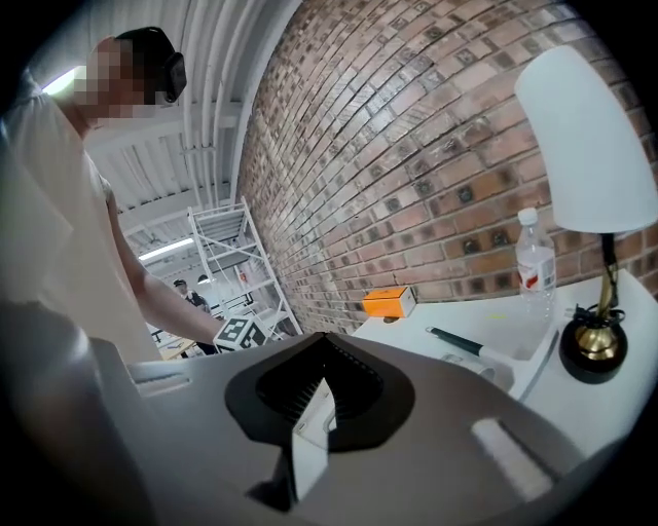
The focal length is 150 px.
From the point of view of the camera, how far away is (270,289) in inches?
74.85

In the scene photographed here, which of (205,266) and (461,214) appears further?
(205,266)

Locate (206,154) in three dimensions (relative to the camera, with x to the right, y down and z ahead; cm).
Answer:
(-137.1, -114.9, 124.8)

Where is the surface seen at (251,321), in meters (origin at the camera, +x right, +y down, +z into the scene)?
(-0.142, 0.113, 0.251)

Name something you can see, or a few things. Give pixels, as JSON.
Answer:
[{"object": "water bottle", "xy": [534, 268]}]

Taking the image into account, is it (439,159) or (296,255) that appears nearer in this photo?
(439,159)

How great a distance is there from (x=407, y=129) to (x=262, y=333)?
609mm

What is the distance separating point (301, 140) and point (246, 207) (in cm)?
124.4

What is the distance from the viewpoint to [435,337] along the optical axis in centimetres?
30.7

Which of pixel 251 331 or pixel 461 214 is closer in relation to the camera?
pixel 251 331

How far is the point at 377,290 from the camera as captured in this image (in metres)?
0.58

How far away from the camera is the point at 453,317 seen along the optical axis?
334mm

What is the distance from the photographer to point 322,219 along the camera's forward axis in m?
0.73

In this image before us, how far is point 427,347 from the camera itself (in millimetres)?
291

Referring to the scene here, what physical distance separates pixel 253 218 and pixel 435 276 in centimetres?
176.4

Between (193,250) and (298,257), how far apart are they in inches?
157.98

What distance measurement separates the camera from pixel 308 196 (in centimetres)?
75.2

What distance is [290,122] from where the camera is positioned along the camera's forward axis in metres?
0.65
